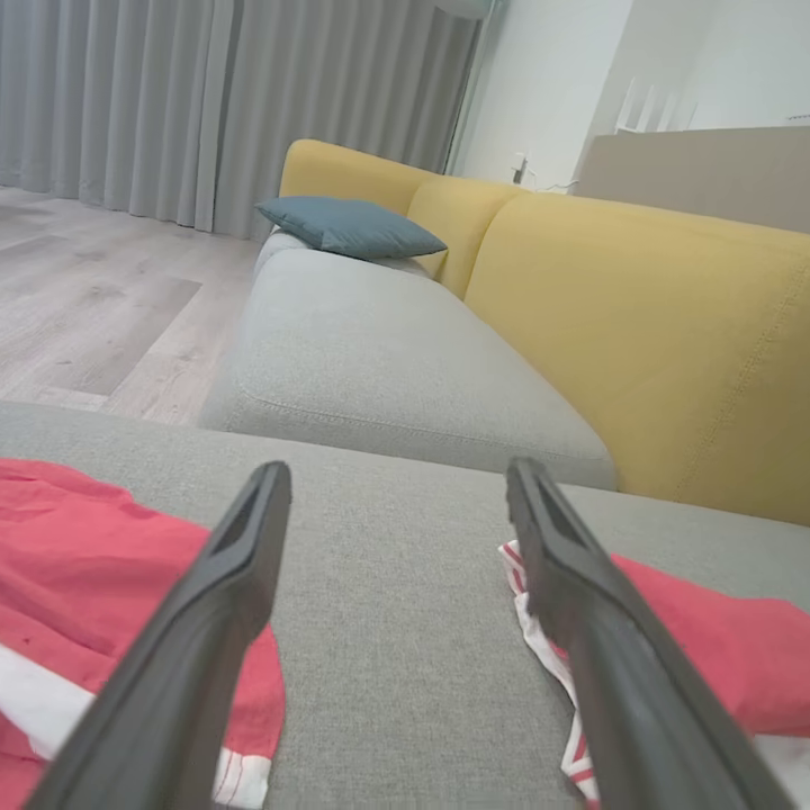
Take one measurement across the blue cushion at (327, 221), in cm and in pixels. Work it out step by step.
True span: about 64.3 cm
Opposite edges: (258, 206), (445, 248)
Apparent span = sqrt((445 - 258)^2 + (248 - 206)^2) = 192 px
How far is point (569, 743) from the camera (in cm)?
25.3
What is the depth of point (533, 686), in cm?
28.5
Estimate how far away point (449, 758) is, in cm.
24.0
